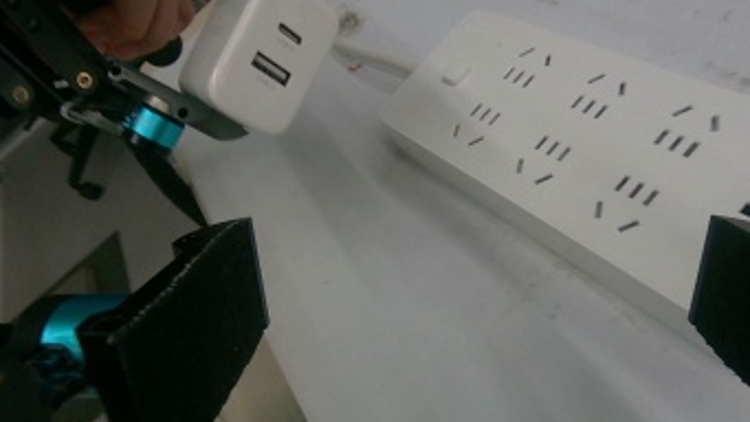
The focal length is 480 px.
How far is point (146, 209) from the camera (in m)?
1.582
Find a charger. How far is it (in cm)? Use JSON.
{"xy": [267, 38], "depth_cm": 14.7}
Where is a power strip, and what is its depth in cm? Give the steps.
Pixel: (610, 150)
Edge pixels: (602, 280), (670, 73)
Size in pixels = √((670 - 602)² + (280 - 73)²) = 218 px
Physical size ≈ 9.3 cm
Depth = focal length · physical size / size in pixels = 480 · 9.3 / 218 = 20.5 cm
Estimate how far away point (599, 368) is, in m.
0.191
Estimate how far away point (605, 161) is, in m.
0.195
